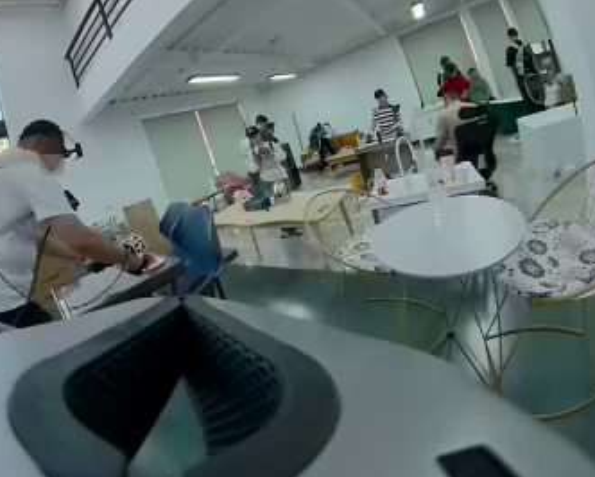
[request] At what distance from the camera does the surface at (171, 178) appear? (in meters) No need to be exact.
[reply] 5.13
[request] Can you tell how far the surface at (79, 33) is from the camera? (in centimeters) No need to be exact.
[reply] 230
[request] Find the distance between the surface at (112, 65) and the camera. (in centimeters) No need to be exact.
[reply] 225
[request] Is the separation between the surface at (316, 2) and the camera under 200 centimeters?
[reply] No
